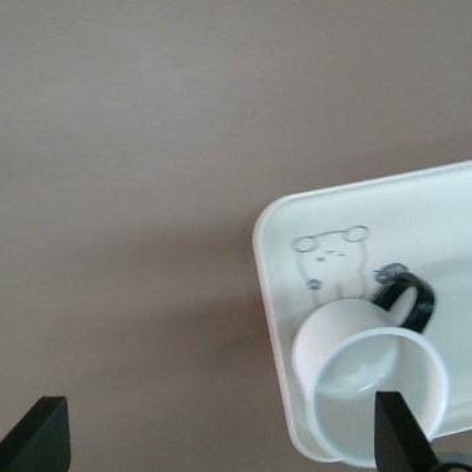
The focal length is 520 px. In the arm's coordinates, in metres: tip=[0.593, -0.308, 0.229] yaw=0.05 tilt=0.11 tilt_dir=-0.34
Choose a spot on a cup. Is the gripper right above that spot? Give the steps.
Cup: pixel (347, 374)
Where the gripper would land: (212, 251)
Error right in the picture ≈ 0.106 m
Error up in the picture ≈ -0.105 m
Picture right, in the arm's axes = (cos(yaw), sin(yaw)) = (cos(0.05), sin(0.05)) = (0.999, 0.050)
Picture up, in the arm's axes = (-sin(yaw), cos(yaw)) = (-0.050, 0.999)
Move = error right × picture right + error up × picture up = 0.106 × (0.999, 0.050) + (-0.105) × (-0.050, 0.999) = (0.111, -0.100) m
Target = tip + move = (0.593, -0.308) + (0.111, -0.100) = (0.704, -0.408) m
Distance to move = √(0.111² + (-0.100)²) = 0.149 m
Lined up (within 0.02 m)? 0.149 ≥ 0.02, so no
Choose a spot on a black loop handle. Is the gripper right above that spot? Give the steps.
Black loop handle: pixel (406, 280)
Where the gripper would land: (212, 251)
Error right in the picture ≈ 0.148 m
Error up in the picture ≈ -0.025 m
Picture right, in the arm's axes = (cos(yaw), sin(yaw)) = (cos(0.05), sin(0.05)) = (0.999, 0.050)
Picture up, in the arm's axes = (-sin(yaw), cos(yaw)) = (-0.050, 0.999)
Move = error right × picture right + error up × picture up = 0.148 × (0.999, 0.050) + (-0.025) × (-0.050, 0.999) = (0.149, -0.018) m
Target = tip + move = (0.593, -0.308) + (0.149, -0.018) = (0.742, -0.326) m
Distance to move = √(0.149² + (-0.018)²) = 0.150 m
Lined up (within 0.02 m)? 0.150 ≥ 0.02, so no
